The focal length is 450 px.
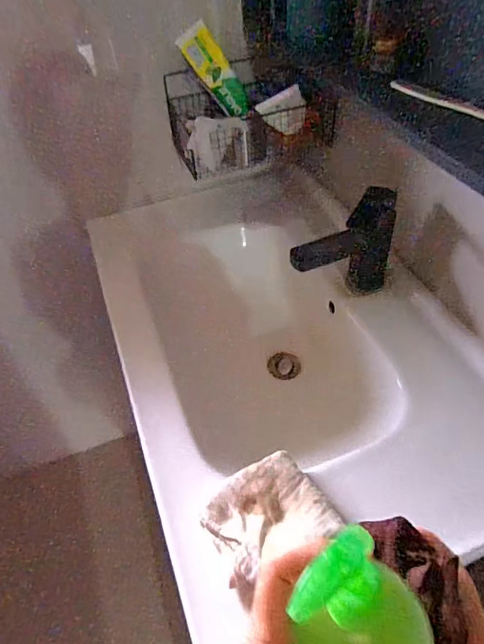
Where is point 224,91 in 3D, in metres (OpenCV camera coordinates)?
(-0.031, -0.397, 0.773)

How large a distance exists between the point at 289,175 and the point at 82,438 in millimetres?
899

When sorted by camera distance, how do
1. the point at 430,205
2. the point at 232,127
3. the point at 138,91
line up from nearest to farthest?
1. the point at 430,205
2. the point at 232,127
3. the point at 138,91

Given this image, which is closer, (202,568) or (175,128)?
(202,568)

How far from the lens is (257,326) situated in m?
0.901

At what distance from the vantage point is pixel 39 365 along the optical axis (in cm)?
118.7

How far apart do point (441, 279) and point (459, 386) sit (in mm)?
166

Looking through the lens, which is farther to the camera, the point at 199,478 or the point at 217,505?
the point at 199,478

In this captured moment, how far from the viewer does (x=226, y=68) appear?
76.9 centimetres

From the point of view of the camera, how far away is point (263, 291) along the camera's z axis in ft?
2.971

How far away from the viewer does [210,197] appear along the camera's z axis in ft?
3.008

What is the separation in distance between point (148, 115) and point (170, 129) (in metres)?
0.047

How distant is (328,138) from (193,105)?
0.261 meters

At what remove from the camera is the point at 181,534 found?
1.619ft

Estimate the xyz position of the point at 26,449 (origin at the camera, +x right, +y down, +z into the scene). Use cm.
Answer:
(-57.2, 33.8, 119.1)

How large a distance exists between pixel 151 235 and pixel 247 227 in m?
0.198

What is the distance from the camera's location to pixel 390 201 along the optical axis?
645 millimetres

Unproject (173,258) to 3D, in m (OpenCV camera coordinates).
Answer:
(-0.141, -0.132, 0.932)

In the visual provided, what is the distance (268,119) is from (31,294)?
2.390ft

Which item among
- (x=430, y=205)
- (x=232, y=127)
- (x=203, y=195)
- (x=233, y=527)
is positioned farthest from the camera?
(x=203, y=195)

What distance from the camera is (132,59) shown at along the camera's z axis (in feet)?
2.640

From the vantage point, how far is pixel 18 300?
3.646 ft

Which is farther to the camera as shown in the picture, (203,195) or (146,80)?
(203,195)
